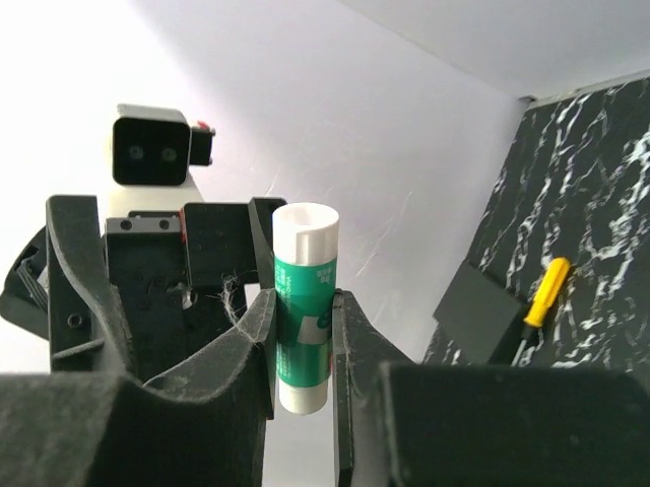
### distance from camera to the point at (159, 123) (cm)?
25.1 cm.

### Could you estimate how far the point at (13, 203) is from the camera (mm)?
Estimated at 599 mm.

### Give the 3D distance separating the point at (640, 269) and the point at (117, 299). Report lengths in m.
They're about 0.448 m apart.

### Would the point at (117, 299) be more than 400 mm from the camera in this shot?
No.

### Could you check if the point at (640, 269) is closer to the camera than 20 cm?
No.

